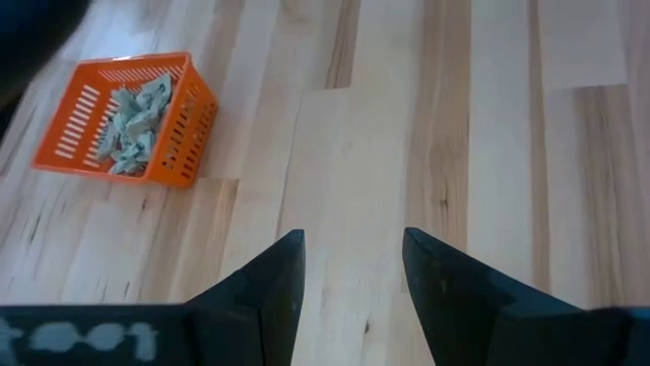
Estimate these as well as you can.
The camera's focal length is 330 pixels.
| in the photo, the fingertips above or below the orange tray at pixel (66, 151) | below |
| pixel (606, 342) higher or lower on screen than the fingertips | lower |
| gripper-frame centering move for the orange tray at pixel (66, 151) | 26.3 cm left / 2.1 cm down |
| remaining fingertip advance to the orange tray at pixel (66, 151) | 20.9 cm |
